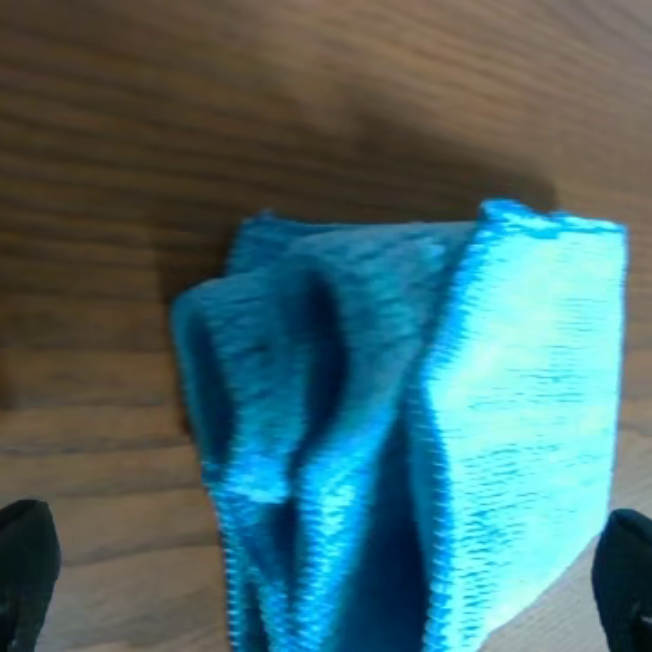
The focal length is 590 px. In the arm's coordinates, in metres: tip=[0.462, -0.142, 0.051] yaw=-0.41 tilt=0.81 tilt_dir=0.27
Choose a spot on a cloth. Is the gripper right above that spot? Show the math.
Cloth: at (399, 350)
Going straight down, the gripper lands at: (164, 470)
Gap right in the image ~ 0.025 m
Gap up in the image ~ 0.030 m
Image right, in the arm's axes = (cos(yaw), sin(yaw)) = (cos(-0.41), sin(-0.41)) = (0.917, -0.399)
Image up, in the arm's axes = (-sin(yaw), cos(yaw)) = (0.399, 0.917)
Move = gap right * image right + gap up * image up = 0.025 * (0.917, -0.399) + 0.030 * (0.399, 0.917) = (0.035, 0.018) m
Target = tip + move = (0.462, -0.142) + (0.035, 0.018) = (0.497, -0.124) m
Length of the move = sqrt(0.035**2 + 0.018**2) = 0.039 m
Lined up (within 0.02 m)? 0.039 >= 0.02, so no
